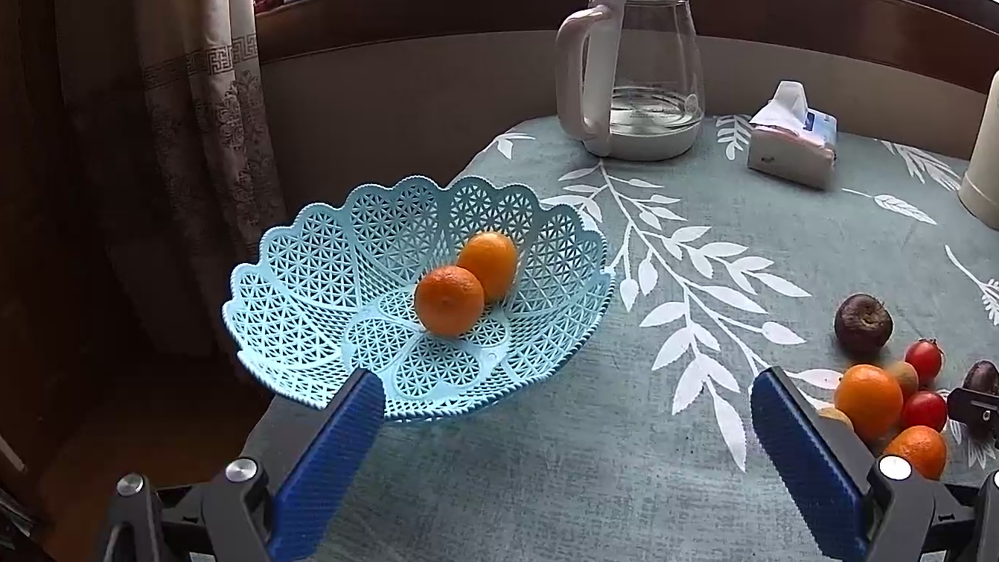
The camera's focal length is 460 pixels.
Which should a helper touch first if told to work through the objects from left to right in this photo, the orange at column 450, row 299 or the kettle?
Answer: the orange
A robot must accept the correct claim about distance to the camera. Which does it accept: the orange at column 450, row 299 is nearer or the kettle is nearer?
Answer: the orange is nearer
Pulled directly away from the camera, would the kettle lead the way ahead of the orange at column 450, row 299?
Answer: yes
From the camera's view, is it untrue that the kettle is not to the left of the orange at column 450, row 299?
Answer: no
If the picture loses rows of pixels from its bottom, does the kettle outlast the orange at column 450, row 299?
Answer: yes
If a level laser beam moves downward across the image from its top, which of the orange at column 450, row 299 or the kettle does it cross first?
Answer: the kettle
